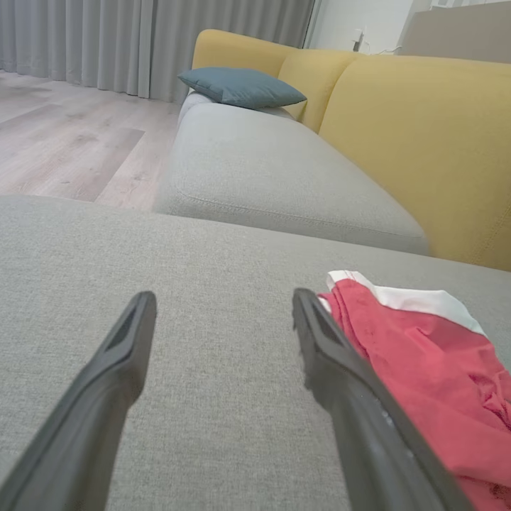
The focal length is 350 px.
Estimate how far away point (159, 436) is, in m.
0.200
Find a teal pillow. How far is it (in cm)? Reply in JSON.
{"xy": [239, 87], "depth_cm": 157.9}
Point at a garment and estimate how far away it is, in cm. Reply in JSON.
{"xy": [412, 331], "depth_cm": 25.3}
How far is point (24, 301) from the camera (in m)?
0.268
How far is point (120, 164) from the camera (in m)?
1.680
